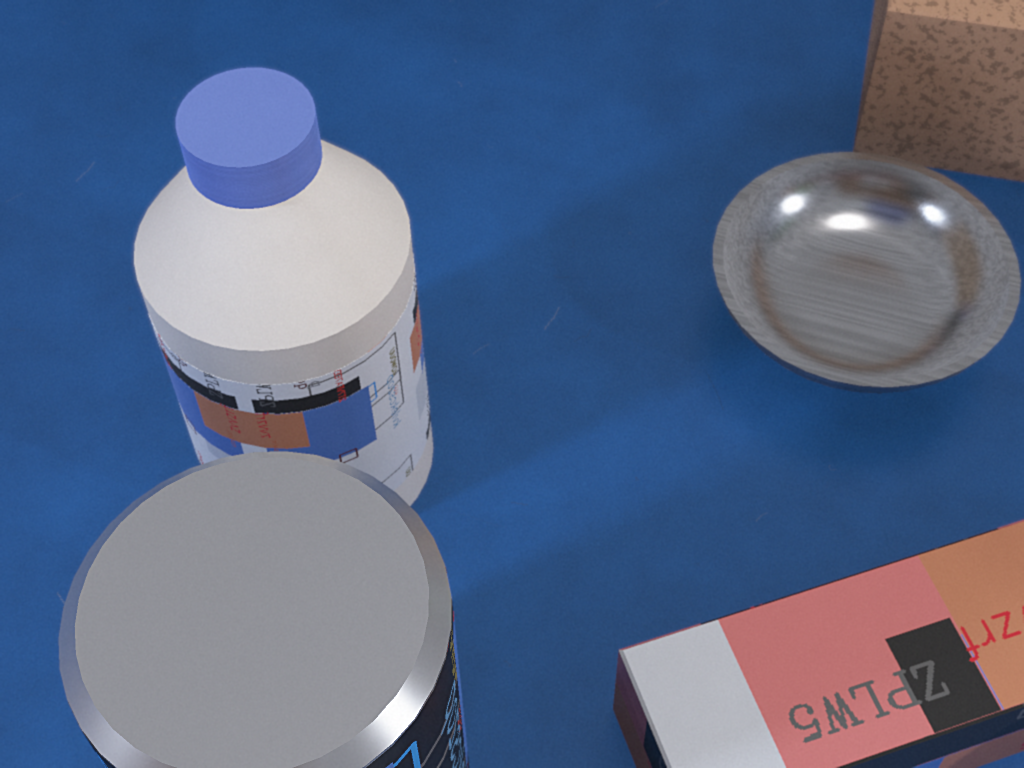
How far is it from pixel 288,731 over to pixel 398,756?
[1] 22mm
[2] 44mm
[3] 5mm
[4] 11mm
1

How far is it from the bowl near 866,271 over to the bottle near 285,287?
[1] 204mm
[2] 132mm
1

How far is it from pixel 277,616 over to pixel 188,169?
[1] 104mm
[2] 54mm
1

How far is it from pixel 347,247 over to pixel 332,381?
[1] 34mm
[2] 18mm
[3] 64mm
1

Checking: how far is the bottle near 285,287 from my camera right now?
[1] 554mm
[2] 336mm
2

